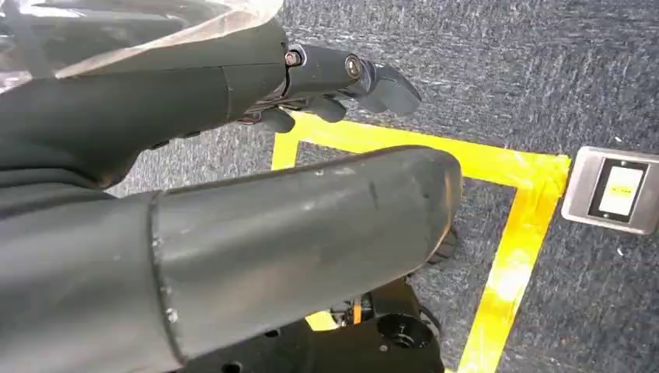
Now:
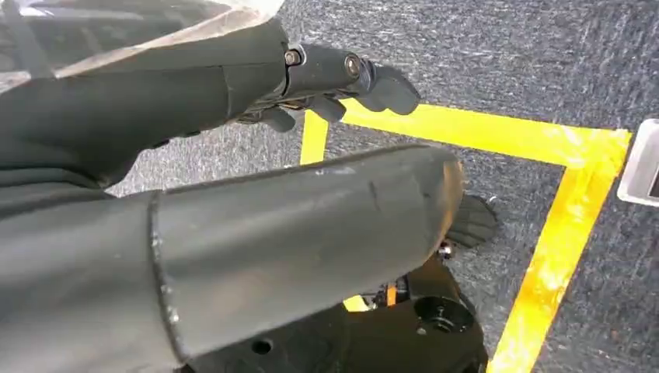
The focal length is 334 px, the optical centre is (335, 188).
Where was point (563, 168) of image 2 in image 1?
[515, 189]
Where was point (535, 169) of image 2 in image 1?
[490, 190]
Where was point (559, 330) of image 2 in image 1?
[515, 341]
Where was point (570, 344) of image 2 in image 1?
[526, 354]
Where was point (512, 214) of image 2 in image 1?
[471, 232]
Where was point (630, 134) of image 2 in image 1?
[570, 159]
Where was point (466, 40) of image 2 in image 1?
[426, 70]
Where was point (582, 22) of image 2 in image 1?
[526, 59]
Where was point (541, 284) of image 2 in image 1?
[498, 297]
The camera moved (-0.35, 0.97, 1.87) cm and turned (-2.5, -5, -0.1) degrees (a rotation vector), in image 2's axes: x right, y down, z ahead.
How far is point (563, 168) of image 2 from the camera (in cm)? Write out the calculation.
Match in image 1: (515, 189)
Lens distortion: small
Without the rotation = (515, 189) rotated by (2.5, 5, 0.1) degrees = (555, 174)
Shift in x = 555 - 563 = -8 px, too small to triangulate
Depth by eye ≈ 53.0 cm
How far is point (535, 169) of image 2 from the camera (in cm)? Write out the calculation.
Match in image 1: (490, 190)
Lens distortion: small
Without the rotation = (490, 190) rotated by (2.5, 5, 0.1) degrees = (527, 175)
Shift in x = 527 - 535 = -8 px, too small to triangulate
Depth by eye ≈ 55.0 cm
